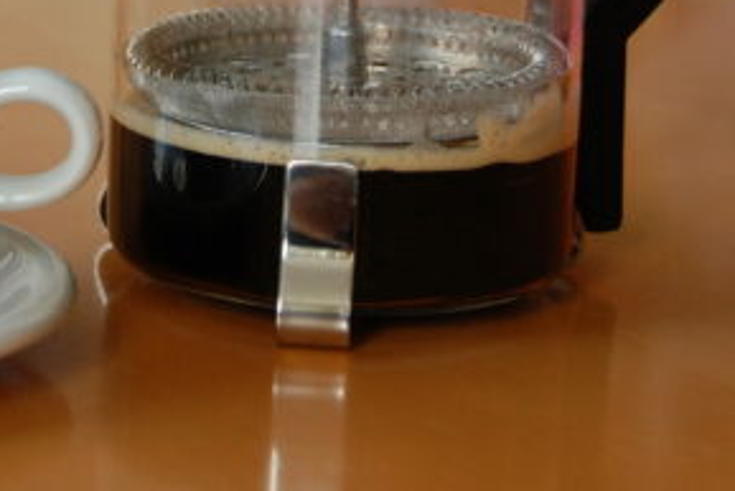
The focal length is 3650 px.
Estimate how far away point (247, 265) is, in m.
0.781
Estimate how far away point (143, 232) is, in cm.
79.8
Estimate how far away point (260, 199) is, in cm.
77.6
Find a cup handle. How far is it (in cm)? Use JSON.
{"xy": [19, 186], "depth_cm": 76.8}
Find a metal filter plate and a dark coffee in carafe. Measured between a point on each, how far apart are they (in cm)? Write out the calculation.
Metal filter plate: pixel (319, 82), depth ≈ 79.9 cm
Dark coffee in carafe: pixel (400, 220), depth ≈ 77.4 cm
Difference across the image ≈ 3.2 cm
Depth difference = 79.9 - 77.4 = 2.5 cm
Total distance = sqrt(difference across the image^2 + depth difference^2) = sqrt(3.2^2 + 2.5^2) = 4.1 cm
